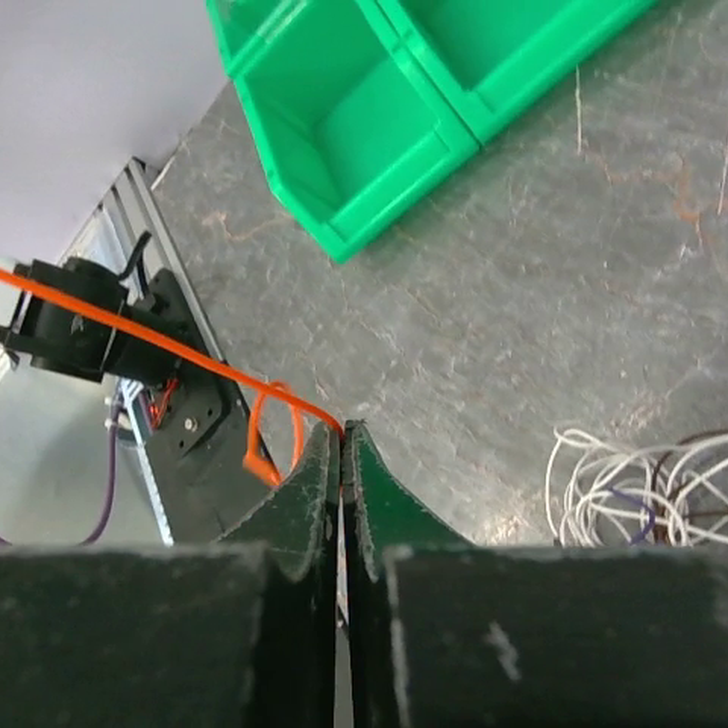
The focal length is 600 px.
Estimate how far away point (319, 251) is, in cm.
46.7
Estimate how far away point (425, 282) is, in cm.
39.3
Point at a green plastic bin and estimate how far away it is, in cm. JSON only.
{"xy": [357, 132], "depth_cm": 47.1}
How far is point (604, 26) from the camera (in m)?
0.32
